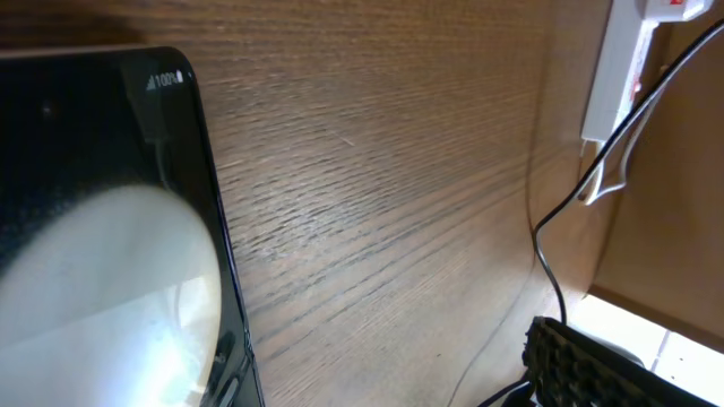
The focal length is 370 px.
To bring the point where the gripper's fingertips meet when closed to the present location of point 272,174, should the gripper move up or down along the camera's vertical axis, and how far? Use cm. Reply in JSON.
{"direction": "up", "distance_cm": 4.2}

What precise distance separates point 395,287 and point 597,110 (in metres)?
0.28

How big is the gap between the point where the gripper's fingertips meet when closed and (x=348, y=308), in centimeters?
5.9

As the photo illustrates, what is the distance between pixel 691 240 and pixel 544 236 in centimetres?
51.8

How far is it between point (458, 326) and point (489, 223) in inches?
2.92

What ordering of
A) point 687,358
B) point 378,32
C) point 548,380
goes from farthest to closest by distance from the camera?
point 687,358
point 378,32
point 548,380

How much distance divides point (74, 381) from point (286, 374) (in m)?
0.09

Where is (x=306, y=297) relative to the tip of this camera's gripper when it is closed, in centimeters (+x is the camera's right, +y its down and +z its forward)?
(-2.0, 0.0, 3.8)

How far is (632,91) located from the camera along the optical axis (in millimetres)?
333

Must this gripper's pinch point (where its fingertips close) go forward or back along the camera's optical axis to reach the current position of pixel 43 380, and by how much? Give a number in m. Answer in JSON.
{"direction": "back", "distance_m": 0.038}

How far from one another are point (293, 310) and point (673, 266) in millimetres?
817

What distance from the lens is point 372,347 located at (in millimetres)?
176

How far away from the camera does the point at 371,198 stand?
0.473 ft

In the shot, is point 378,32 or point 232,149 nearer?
point 232,149

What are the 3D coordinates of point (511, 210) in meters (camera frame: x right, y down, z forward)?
(0.106, 0.005, 0.261)

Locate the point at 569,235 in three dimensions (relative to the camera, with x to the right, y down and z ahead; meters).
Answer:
(0.245, 0.037, 0.433)

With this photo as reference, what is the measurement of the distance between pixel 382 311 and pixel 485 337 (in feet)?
0.56

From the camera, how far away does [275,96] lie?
0.10m

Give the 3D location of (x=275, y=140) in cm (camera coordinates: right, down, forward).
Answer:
(-2.5, -1.8, 10.6)

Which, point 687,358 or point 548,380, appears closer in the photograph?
point 548,380

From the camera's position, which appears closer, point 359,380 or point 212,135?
point 212,135

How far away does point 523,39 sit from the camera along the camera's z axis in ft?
0.66

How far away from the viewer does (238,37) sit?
0.09 m

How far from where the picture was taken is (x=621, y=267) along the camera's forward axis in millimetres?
737

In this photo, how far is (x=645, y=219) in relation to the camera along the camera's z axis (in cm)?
69.5

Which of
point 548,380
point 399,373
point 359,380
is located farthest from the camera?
point 399,373

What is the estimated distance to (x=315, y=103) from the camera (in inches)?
4.42
